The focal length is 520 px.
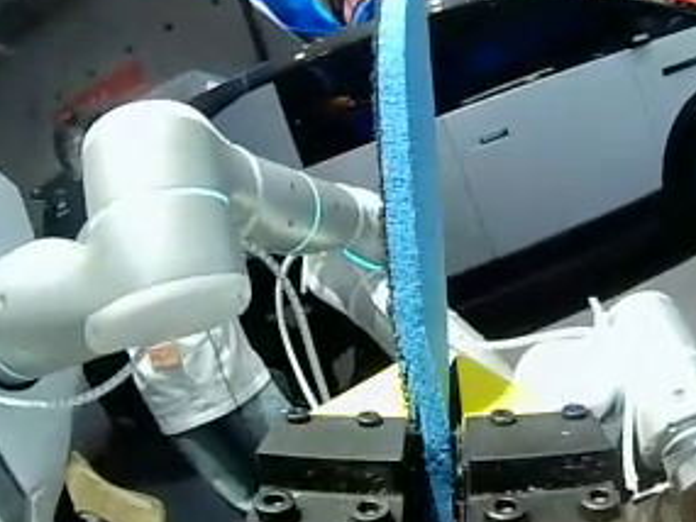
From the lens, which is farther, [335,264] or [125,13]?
[125,13]

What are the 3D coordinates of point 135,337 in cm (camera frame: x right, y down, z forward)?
(-16.8, 6.5, 38.4)

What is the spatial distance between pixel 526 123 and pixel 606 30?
71.9cm

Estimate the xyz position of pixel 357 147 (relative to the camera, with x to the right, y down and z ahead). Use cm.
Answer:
(4.6, -59.5, 267.8)

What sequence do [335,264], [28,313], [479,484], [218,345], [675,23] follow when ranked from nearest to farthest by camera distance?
[479,484], [28,313], [335,264], [218,345], [675,23]

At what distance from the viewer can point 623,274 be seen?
8.500 ft

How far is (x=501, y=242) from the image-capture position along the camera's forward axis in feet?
8.613

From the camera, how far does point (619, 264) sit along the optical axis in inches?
101.90

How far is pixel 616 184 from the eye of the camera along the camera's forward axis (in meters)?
2.458

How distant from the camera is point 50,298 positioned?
0.372 m

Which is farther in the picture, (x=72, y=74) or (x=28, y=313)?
(x=72, y=74)

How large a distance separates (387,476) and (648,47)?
9.471ft

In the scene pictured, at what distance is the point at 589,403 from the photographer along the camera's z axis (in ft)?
1.420

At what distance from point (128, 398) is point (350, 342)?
2.031 m

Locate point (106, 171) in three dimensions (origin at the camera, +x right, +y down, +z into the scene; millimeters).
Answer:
(-194, -62, 376)

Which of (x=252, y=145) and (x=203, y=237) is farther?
(x=252, y=145)

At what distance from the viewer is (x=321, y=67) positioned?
8.757ft

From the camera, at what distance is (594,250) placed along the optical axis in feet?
8.521

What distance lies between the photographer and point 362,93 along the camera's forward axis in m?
2.663

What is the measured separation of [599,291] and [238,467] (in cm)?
210.3

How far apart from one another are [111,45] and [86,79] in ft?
1.828

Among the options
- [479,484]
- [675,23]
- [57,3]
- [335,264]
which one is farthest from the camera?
[57,3]

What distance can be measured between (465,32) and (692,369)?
250.4 cm
